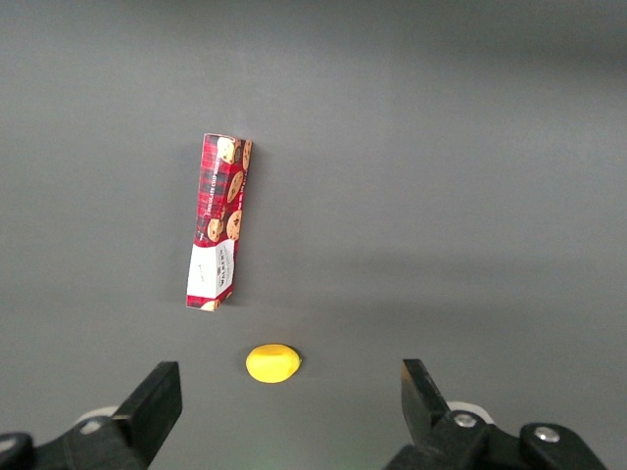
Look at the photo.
Of the spot at pixel (479,211) and the spot at pixel (378,449), the more remote from the camera is the spot at pixel (378,449).
In terms of distance to the camera, between the spot at pixel (353,454) and the spot at pixel (349,236) the larger belongs to the spot at pixel (353,454).
The spot at pixel (332,52) has a depth from the camera of 512 millimeters.
The spot at pixel (127,119) appears at a camera distance of 525 millimeters.
Measured from the camera, the spot at pixel (91,269) is 569 millimeters away.
Measured point to point, the spot at pixel (349,236) and the spot at pixel (479,211) are 197 millimeters apart.
The Euclidean distance from the spot at pixel (91,269) to the spot at pixel (127,119) measures 229 millimeters.
